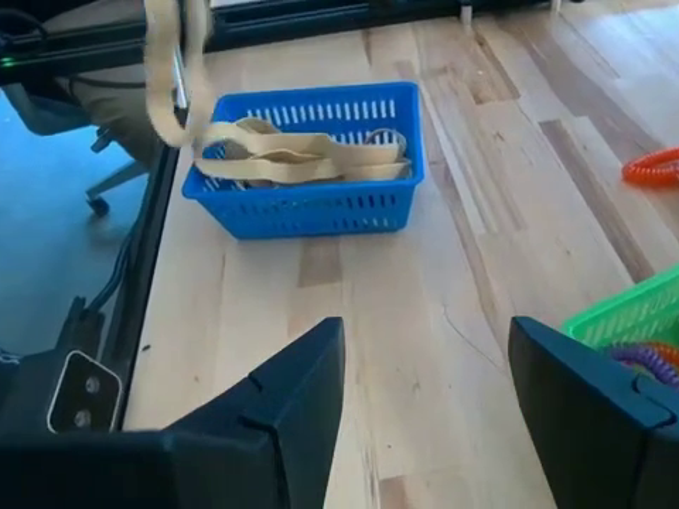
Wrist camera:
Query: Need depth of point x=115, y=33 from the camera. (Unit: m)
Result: Around 0.824 m.
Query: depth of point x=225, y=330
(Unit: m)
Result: Around 0.300 m.
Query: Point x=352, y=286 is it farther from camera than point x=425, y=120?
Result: No.
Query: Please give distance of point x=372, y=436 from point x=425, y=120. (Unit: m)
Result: Around 0.279 m.
